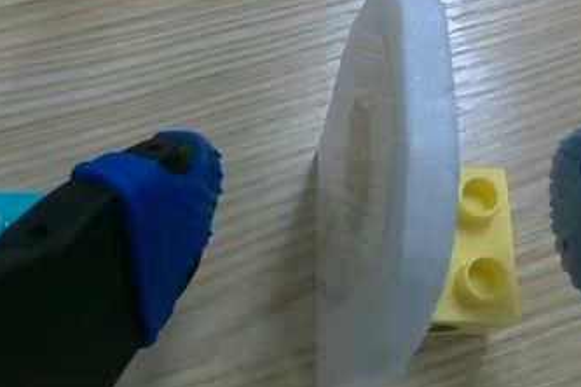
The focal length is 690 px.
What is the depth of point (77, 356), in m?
0.10
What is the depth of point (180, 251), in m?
0.12
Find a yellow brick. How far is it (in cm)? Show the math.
Pixel: (478, 302)
Opposite edges: (474, 331), (485, 167)
Apparent span = √((485 − 474)² + (331 − 167)²) = 164 px
Real span ≈ 3.4 cm
Distance = focal length × real span / apparent span = 690 × 3.4 / 164 = 14.3 cm
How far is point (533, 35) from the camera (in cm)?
18.7
